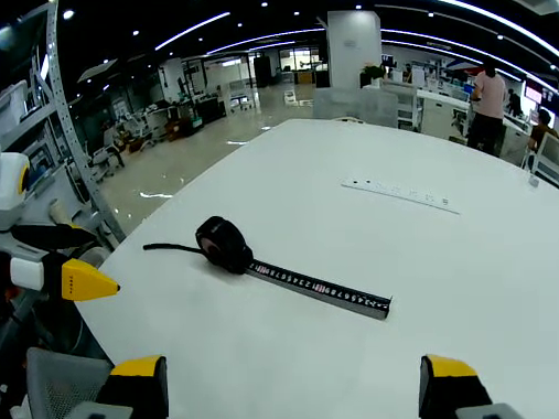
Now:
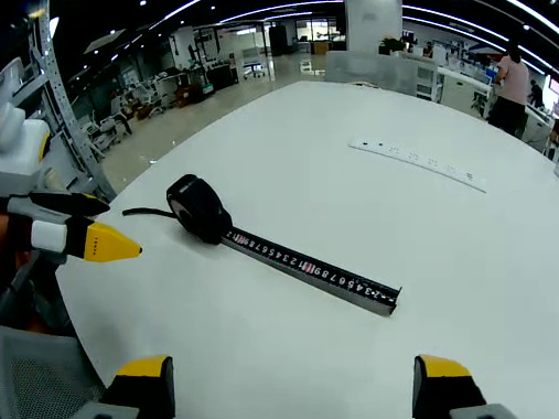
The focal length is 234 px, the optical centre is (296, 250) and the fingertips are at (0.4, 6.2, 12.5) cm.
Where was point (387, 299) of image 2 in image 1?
[382, 307]
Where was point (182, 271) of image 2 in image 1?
[212, 298]
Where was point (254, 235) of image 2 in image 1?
[273, 265]
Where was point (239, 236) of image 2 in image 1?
[261, 267]
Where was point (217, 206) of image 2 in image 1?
[242, 243]
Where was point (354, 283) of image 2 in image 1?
[356, 297]
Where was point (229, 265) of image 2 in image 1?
[252, 290]
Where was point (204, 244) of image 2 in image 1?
[229, 274]
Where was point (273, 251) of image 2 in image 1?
[291, 278]
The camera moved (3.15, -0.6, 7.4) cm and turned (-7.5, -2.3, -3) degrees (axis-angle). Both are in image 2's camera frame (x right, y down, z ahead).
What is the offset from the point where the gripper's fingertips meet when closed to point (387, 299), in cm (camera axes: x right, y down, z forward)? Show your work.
Match in image 1: (382, 307)
Lens distortion: too large to triangulate
Depth ≈ 22.3 cm
Right of the camera ≈ 9.3 cm
Down from the camera ≈ 5.0 cm
From the fingertips = (right, down, depth) − fingertips = (9.3, 5.0, 22.3) − (0.4, 6.2, 12.5) = (8.9, -1.2, 9.8) cm
Between the fingers? no
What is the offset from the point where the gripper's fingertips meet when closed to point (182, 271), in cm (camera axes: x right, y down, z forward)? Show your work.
Match in image 1: (212, 298)
Lens distortion: too large to triangulate
Depth ≈ 28.2 cm
Right of the camera ≈ -15.1 cm
Down from the camera ≈ 2.8 cm
From the fingertips = (right, down, depth) − fingertips = (-15.1, 2.8, 28.2) − (0.4, 6.2, 12.5) = (-15.5, -3.4, 15.7) cm
Between the fingers? no
